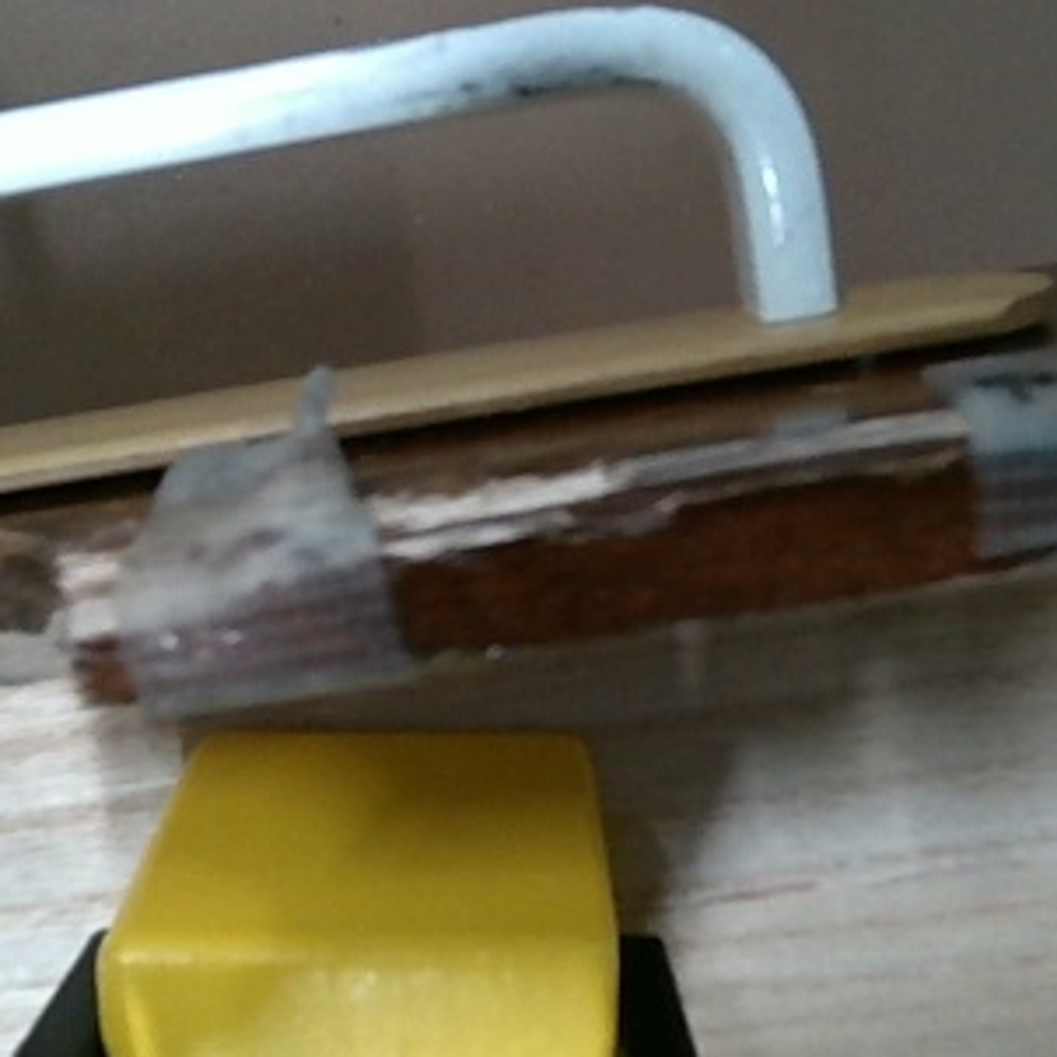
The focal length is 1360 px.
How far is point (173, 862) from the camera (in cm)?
13.9
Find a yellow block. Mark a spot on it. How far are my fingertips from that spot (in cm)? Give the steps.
Where the fingertips would meet: at (384, 1009), depth ≈ 16.4 cm
Yellow block: at (362, 946), depth ≈ 12.8 cm
Forward = object depth − fingertip depth = 12.8 − 16.4 = -3.6 cm
Right of the fingertips ≈ 0.0 cm
Down from the fingertips ≈ -1.9 cm
Distance = √(forward² + right² + down²) = √((-3.6)² + 0.0² + (-1.9)²) = 4.1 cm
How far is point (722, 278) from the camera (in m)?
0.28
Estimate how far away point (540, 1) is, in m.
0.26
